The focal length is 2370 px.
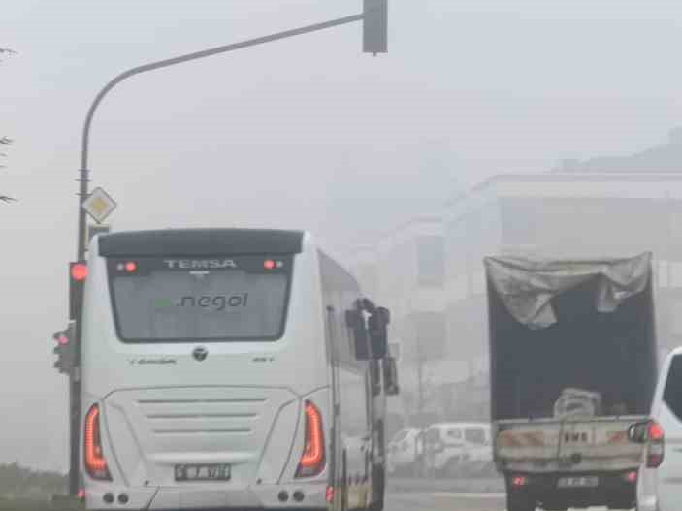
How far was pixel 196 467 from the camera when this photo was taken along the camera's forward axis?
22345 millimetres

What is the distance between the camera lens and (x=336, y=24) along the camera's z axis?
32.2 m

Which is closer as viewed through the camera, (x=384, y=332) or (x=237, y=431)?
(x=237, y=431)

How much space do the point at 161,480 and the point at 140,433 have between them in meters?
0.49

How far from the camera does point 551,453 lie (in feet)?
98.7

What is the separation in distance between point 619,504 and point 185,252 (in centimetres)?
918

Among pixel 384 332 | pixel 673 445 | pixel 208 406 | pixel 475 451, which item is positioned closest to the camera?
pixel 673 445

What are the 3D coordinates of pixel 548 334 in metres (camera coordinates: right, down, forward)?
(2.82, 1.07, 32.14)

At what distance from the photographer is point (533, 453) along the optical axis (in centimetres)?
3017

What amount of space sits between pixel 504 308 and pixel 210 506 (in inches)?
418

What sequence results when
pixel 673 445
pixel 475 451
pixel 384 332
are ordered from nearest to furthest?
pixel 673 445, pixel 384 332, pixel 475 451

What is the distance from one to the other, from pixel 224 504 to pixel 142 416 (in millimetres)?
1132

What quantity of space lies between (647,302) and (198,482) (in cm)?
1126

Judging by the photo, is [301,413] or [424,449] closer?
[301,413]

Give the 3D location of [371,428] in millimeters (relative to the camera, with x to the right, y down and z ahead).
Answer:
(364, 2088, 28756)

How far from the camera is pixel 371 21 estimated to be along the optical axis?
32.0m

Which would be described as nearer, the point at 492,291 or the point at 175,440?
the point at 175,440

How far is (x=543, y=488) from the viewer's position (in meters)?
30.1

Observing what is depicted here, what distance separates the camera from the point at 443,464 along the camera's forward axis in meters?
71.7

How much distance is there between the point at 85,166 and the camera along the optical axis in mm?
34522

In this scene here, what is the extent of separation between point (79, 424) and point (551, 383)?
8470mm

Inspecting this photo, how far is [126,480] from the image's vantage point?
22368 millimetres

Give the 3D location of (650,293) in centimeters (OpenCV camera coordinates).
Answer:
(420, 51, 3209)
